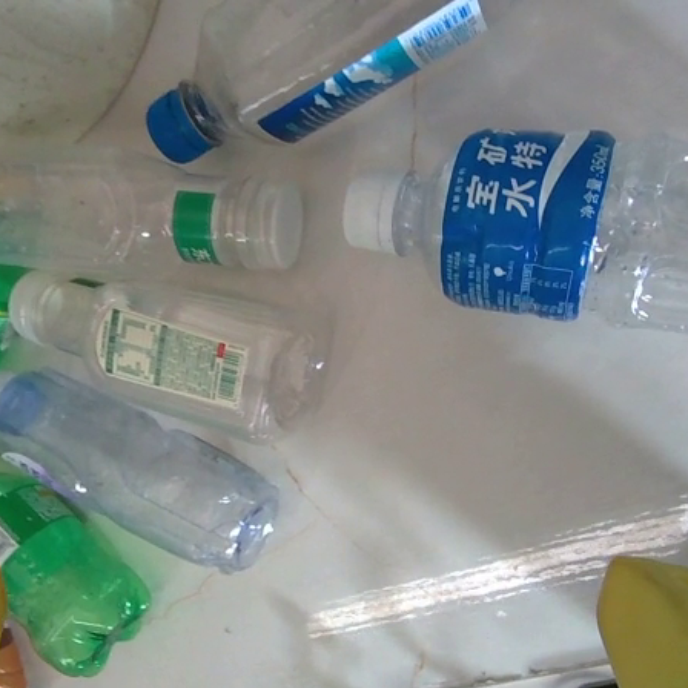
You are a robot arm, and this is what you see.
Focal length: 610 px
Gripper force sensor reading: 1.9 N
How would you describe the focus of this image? The image is slightly soft, with fine details such as small printed text difficult to read.
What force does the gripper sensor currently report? It reports 1.9 N.
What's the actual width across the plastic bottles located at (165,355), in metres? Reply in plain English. Measured across, the plastic bottles located at (165,355) comes to 0.053 metres.
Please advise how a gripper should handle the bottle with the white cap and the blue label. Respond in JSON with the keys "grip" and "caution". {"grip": "Close gently around the labelled part of the body", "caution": "Avoid squeezing hard, as the thin plastic may deform"}
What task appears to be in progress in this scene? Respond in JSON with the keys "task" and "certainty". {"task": "Picking up or sorting discarded drink containers", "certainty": "moderate"}
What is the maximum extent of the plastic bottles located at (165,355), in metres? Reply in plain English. In the real world, the longest dimension of the plastic bottles located at (165,355) is about 0.165 metres.
